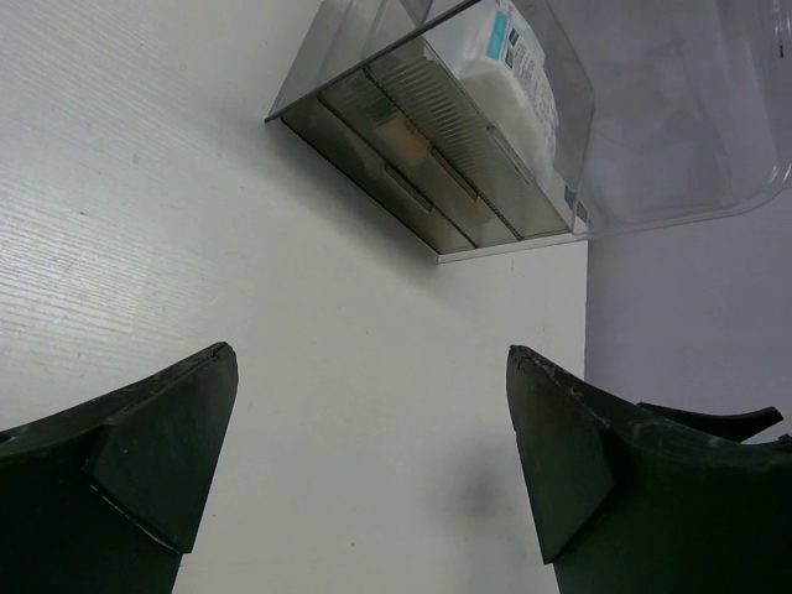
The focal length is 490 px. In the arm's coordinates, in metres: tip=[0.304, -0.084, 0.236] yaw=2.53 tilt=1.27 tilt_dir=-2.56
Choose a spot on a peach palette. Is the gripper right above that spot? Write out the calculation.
Peach palette: at (399, 128)
Going straight down, the gripper lands at: (99, 377)
Error right in the picture ≈ 0.150 m
Error up in the picture ≈ 0.191 m
Picture right, in the arm's axes = (cos(yaw), sin(yaw)) = (cos(2.53), sin(2.53)) = (-0.819, 0.574)
Picture up, in the arm's axes = (-sin(yaw), cos(yaw)) = (-0.574, -0.819)
Move = error right · picture right + error up · picture up = 0.150 · (-0.819, 0.574) + 0.191 · (-0.574, -0.819) = (-0.232, -0.070) m
Goal = tip + move = (0.304, -0.084) + (-0.232, -0.070) = (0.072, -0.154) m
Distance to move = √((-0.232)² + (-0.070)²) = 0.242 m
Lined up (within 0.02 m)? 0.242 ≥ 0.02, so no
